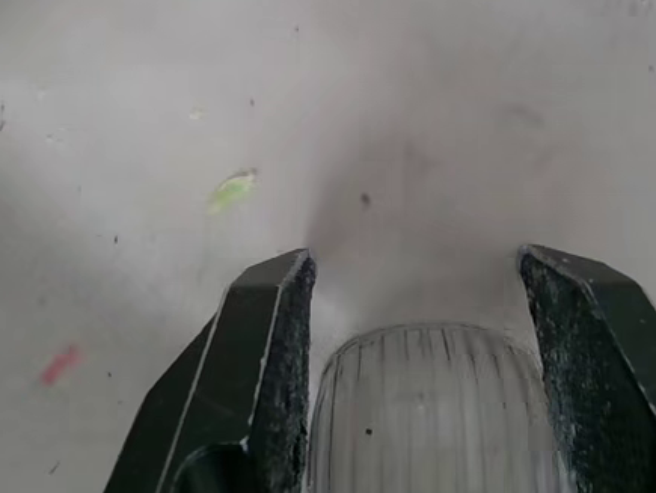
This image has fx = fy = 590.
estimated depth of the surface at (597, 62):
3.9 in.
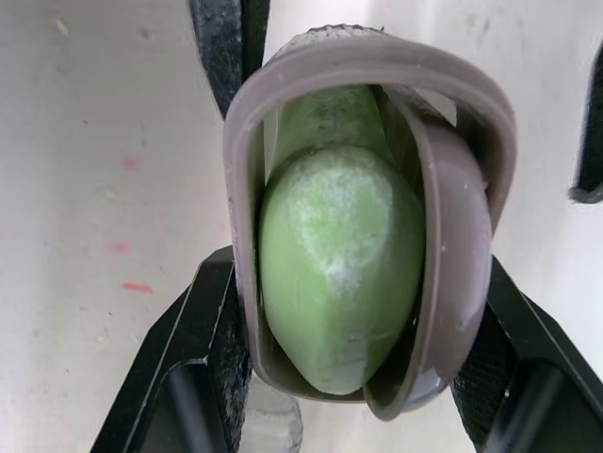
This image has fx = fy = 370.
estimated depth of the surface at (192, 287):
2.6 in.
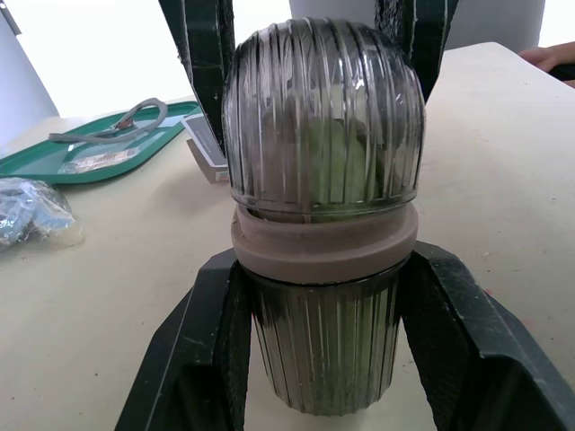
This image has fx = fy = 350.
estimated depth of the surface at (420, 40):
3.0 in.
